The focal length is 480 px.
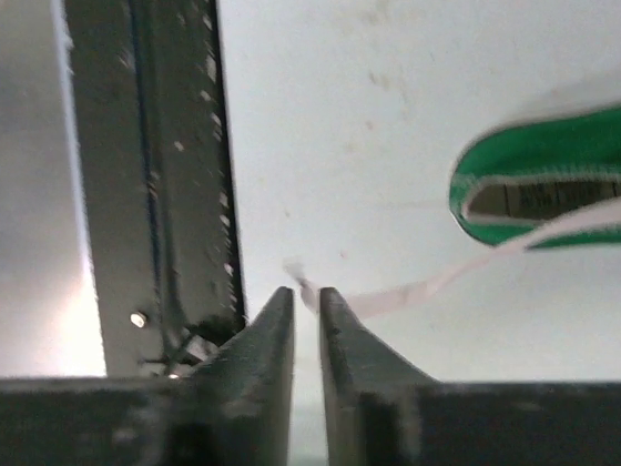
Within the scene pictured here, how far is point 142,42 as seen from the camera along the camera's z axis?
33.2 cm

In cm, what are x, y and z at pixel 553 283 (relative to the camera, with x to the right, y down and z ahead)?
(13.3, 2.8, 25.9)

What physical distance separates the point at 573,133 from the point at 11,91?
1.296ft

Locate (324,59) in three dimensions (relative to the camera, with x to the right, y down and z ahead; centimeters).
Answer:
(0.8, -10.6, 29.2)

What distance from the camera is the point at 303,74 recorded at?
0.298 m

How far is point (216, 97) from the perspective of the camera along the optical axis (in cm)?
31.8

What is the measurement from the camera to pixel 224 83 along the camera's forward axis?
31.6 cm

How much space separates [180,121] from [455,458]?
1.069 ft

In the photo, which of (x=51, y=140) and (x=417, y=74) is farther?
(x=51, y=140)

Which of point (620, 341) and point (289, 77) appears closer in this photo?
point (620, 341)

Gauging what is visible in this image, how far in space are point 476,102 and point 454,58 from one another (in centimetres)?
2.8

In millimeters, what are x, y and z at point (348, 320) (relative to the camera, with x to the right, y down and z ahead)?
(9, 21, 114)

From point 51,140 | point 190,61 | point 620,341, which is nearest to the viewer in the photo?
point 620,341

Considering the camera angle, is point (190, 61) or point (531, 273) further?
point (190, 61)

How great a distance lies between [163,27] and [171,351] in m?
0.227

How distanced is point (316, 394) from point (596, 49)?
25.5cm

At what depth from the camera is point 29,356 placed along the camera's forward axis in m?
0.394

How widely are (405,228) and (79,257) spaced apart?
249 mm

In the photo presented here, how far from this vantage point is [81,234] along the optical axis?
1.191 feet

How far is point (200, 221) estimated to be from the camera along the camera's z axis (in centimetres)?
32.9

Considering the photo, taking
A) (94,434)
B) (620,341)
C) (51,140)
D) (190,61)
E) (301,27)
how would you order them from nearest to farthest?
(94,434) < (620,341) < (301,27) < (190,61) < (51,140)

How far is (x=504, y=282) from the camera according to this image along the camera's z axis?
0.268m

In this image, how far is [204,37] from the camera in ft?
1.040
